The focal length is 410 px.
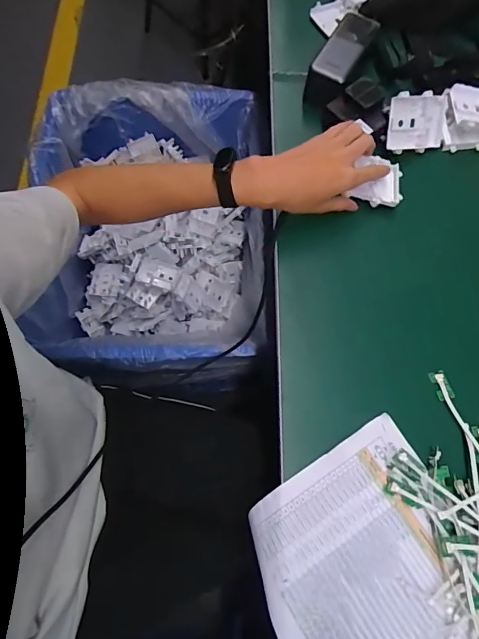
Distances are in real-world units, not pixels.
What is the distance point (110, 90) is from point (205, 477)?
2.251ft

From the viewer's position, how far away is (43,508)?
0.409m

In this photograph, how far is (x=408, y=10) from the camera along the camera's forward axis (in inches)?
23.19

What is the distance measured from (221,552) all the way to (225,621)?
388mm

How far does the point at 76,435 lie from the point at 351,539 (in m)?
0.302

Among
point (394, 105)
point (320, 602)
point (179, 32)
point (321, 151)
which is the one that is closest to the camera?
point (320, 602)

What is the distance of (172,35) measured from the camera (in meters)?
1.484

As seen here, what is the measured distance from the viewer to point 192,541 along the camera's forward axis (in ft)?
1.713

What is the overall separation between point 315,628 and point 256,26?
1304 mm

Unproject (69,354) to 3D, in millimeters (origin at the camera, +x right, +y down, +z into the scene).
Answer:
(-250, 52, 606)

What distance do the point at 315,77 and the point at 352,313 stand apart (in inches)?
12.33

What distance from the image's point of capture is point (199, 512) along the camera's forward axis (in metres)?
0.524

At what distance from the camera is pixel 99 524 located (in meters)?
0.506

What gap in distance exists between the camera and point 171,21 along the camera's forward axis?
4.795 feet

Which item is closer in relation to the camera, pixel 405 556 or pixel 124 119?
pixel 405 556

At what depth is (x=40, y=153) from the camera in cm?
70.6

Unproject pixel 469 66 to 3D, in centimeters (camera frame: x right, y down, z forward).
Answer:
(32.7, -36.0, 58.6)

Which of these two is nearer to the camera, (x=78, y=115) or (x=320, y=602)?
(x=320, y=602)

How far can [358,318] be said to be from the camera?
0.541 meters

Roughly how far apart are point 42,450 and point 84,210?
0.263 metres

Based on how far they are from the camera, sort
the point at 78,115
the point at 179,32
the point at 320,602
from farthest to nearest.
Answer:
the point at 179,32 → the point at 78,115 → the point at 320,602

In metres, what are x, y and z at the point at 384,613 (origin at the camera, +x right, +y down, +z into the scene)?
(0.132, 0.269, 0.377)
